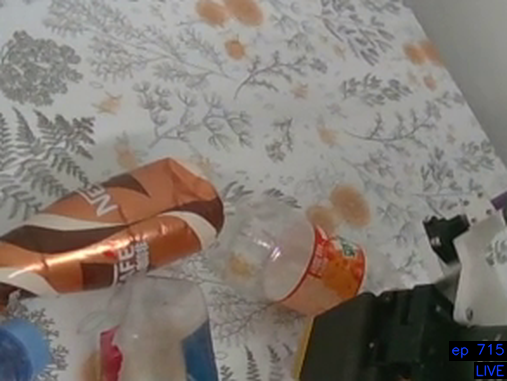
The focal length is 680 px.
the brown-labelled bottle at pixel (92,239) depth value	355 millimetres
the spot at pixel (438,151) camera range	671 millimetres
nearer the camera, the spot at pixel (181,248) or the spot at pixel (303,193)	the spot at pixel (181,248)
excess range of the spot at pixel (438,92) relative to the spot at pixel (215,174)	231 millimetres
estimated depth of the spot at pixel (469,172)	683 millimetres
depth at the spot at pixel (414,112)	682 millimetres
